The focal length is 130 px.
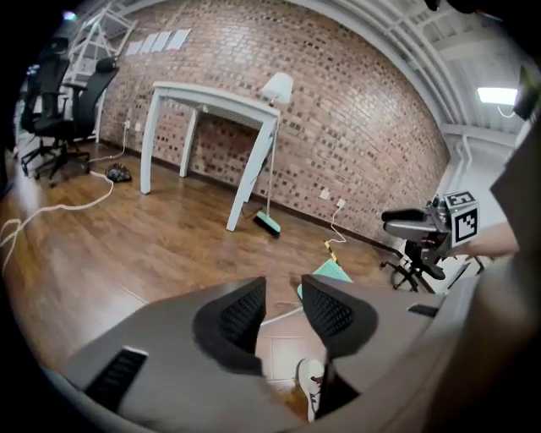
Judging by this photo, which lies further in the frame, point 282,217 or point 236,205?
point 282,217

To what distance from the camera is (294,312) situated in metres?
0.503

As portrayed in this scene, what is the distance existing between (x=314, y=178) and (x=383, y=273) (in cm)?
131.9

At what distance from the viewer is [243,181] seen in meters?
0.669

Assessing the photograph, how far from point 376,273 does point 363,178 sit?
1046 millimetres

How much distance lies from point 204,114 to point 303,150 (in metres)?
0.987

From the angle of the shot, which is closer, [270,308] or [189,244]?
[270,308]

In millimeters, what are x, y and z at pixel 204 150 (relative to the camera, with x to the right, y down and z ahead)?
(-687, -606, 1046)

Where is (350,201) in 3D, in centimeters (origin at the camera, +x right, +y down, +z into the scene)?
(87.7, -13.9, 137.6)

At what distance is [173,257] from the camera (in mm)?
460

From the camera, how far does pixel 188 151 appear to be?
97.9 centimetres

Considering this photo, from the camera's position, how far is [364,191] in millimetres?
1321

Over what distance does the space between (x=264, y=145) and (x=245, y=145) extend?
23.14 inches

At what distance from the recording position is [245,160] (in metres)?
1.131

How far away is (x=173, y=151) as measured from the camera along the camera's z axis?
100.8 centimetres

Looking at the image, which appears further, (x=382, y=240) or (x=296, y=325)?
(x=382, y=240)

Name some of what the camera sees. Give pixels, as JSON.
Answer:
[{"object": "teal pan", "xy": [329, 271]}]

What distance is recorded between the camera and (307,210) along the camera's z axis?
1.403 meters
